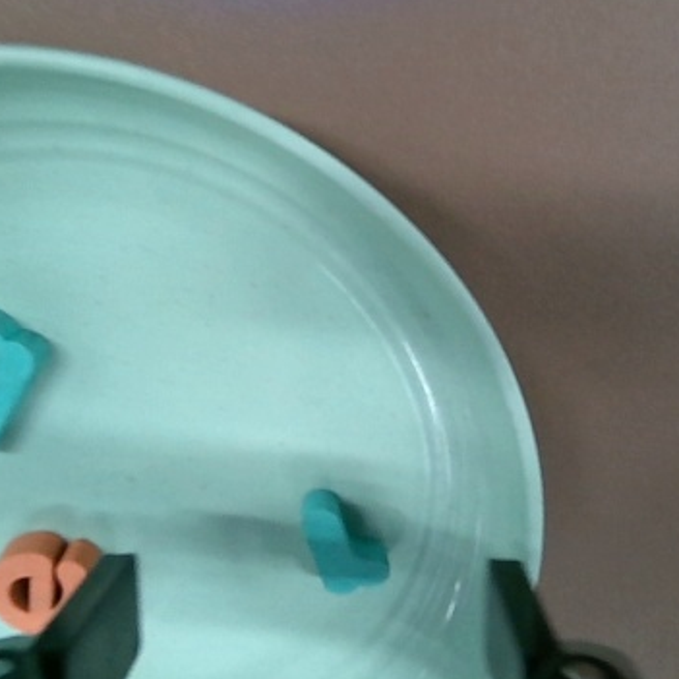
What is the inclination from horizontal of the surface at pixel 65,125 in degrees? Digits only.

37

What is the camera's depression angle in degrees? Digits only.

69

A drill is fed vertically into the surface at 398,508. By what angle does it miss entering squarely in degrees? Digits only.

16

